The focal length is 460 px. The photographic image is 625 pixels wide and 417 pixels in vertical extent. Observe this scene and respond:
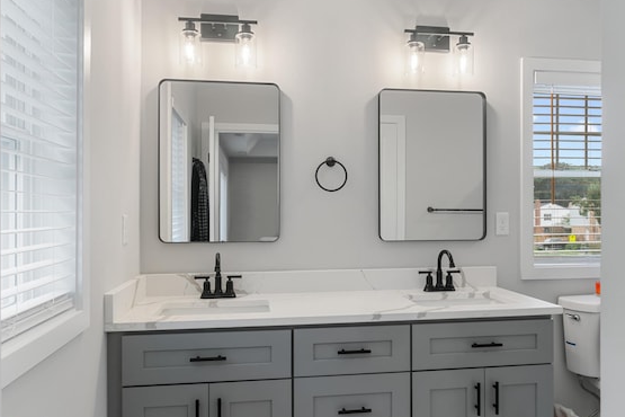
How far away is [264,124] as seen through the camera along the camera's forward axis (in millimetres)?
2321

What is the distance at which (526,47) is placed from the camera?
2.52 m

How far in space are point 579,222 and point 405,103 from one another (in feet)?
4.09

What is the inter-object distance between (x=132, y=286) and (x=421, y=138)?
1.60m

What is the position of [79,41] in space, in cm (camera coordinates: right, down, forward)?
(-71, -51, 143)

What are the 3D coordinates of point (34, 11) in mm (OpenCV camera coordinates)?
(-700, -495, 1175)

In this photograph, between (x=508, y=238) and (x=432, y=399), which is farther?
(x=508, y=238)

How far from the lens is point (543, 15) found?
2.54 metres

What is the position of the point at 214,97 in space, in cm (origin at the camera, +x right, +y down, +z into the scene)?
(-48, -55, 228)

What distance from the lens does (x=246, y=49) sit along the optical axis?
2.28 metres

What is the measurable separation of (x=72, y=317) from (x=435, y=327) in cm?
135

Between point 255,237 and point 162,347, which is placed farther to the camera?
point 255,237

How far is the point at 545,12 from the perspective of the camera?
2.54 metres

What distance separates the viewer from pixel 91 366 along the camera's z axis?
158 cm

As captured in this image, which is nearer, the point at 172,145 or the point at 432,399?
the point at 432,399

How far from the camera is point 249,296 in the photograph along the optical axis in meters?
2.24

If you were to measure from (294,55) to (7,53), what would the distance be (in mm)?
1516

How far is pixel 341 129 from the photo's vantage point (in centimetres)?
240

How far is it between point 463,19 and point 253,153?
1372 mm

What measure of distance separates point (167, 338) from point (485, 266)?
1672 millimetres

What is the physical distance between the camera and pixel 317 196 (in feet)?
7.81
